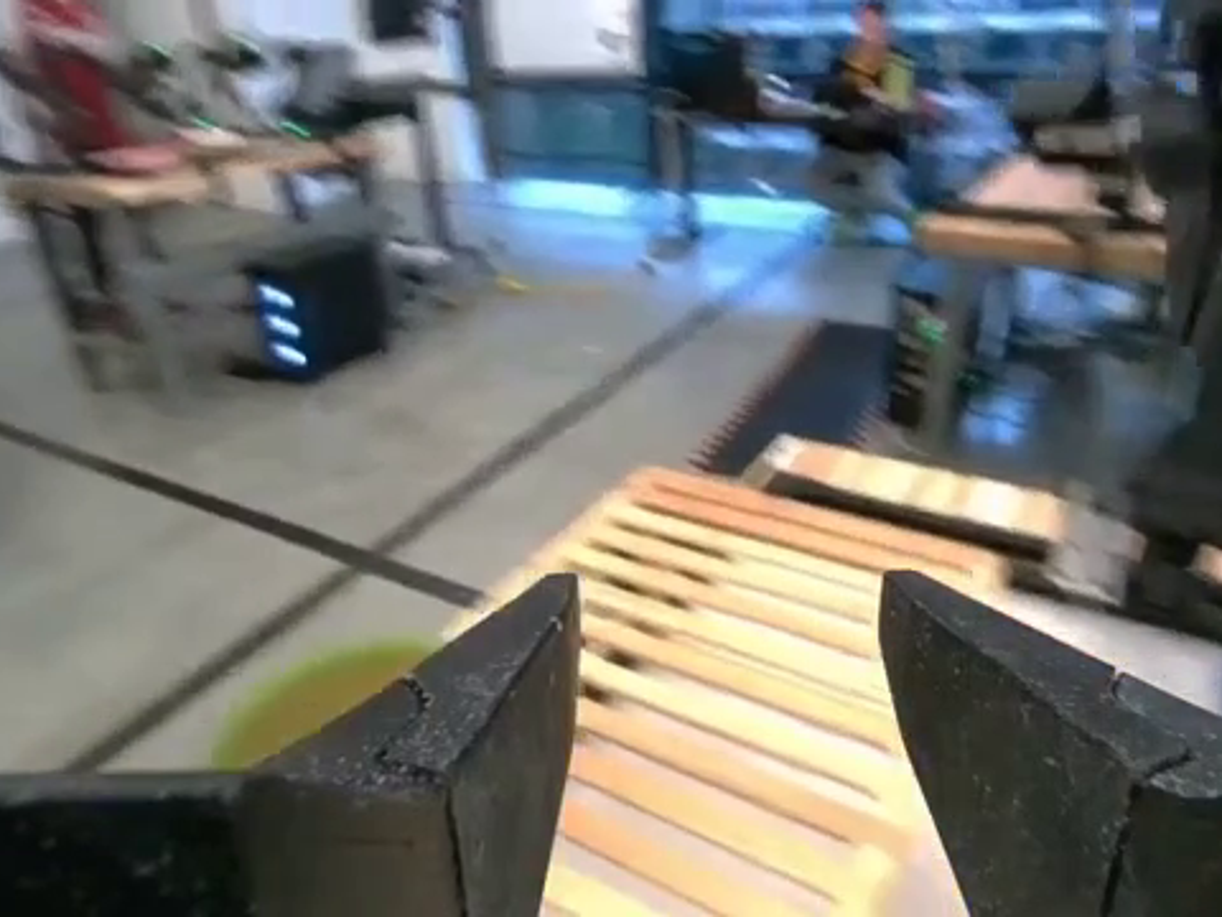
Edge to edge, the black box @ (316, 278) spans 0.5 m.
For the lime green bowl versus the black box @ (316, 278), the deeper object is the black box.
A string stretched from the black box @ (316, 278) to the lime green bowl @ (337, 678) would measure 3.2 m.
